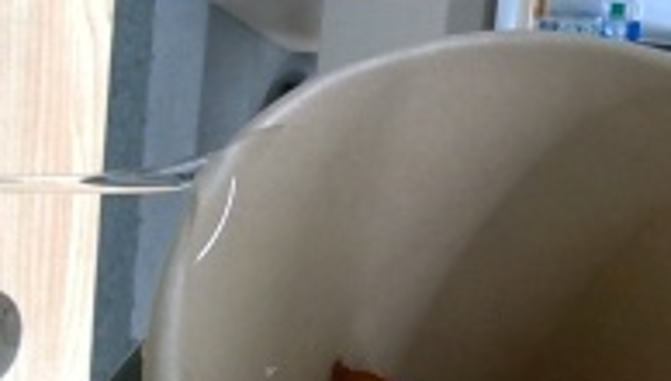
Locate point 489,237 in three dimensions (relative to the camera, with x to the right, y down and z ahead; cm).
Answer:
(2.5, 0.8, 11.9)

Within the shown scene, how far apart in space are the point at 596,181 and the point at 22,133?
0.366 meters

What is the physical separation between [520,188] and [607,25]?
162.3cm

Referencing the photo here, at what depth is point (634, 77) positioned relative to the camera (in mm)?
92

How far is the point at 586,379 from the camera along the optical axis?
0.433 feet

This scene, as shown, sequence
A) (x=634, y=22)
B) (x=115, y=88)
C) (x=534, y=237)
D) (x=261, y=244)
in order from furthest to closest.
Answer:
(x=634, y=22) > (x=115, y=88) > (x=534, y=237) > (x=261, y=244)

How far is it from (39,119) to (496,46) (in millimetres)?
374

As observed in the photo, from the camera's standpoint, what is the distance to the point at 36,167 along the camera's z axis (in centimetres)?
42.4

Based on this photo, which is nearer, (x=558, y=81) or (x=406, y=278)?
(x=558, y=81)

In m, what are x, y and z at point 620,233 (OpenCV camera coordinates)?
(0.043, 0.006, 0.109)

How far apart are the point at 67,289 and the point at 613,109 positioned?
1.341ft

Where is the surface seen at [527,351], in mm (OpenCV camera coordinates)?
(36, 30, 137)

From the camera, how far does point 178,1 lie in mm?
1655

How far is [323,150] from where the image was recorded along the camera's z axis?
0.305ft

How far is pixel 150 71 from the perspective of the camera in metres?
1.582

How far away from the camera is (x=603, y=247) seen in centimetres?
11.3

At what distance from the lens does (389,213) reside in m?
0.106

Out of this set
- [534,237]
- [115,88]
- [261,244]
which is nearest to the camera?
[261,244]

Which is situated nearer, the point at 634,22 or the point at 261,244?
the point at 261,244

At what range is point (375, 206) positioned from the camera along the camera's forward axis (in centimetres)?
10.4

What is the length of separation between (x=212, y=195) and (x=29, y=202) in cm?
37.0

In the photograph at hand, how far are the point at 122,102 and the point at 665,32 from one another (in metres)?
1.204

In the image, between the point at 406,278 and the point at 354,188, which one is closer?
the point at 354,188
